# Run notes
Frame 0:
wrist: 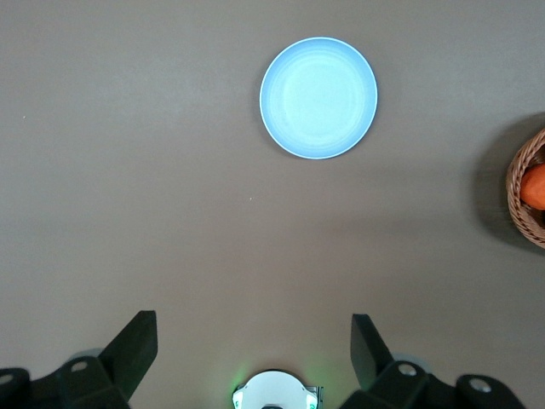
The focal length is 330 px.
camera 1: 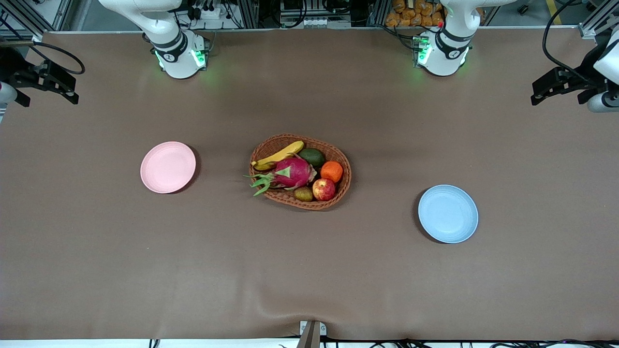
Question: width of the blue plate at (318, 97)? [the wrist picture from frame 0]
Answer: 19.8 centimetres

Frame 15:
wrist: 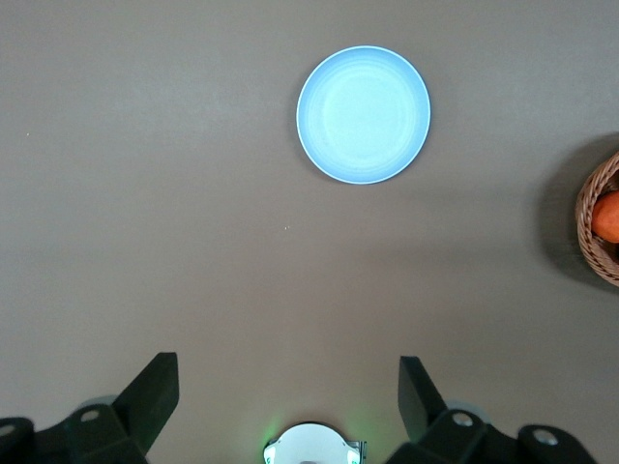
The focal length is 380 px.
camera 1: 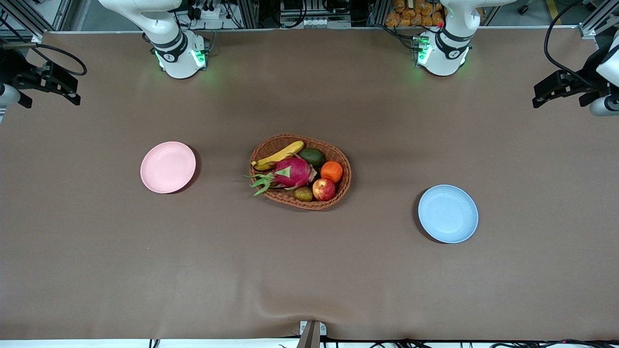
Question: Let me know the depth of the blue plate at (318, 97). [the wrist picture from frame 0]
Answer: 57.5 centimetres

